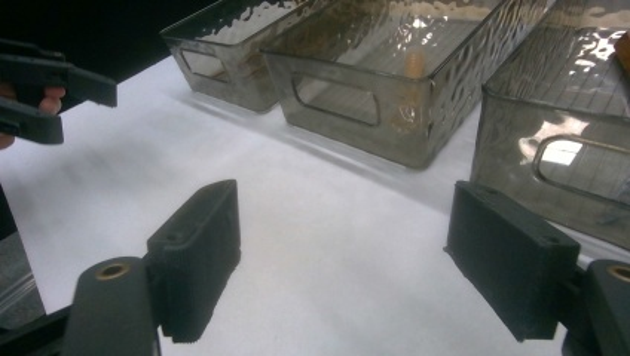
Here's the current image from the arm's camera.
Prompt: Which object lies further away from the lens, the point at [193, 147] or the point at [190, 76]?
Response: point at [190, 76]

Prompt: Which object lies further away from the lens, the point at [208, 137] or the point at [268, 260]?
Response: point at [208, 137]

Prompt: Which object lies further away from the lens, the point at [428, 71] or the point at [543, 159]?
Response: point at [428, 71]

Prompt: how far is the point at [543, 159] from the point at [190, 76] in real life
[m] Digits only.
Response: 0.370

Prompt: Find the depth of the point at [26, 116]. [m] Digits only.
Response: 0.213

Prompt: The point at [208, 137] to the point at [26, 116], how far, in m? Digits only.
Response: 0.148

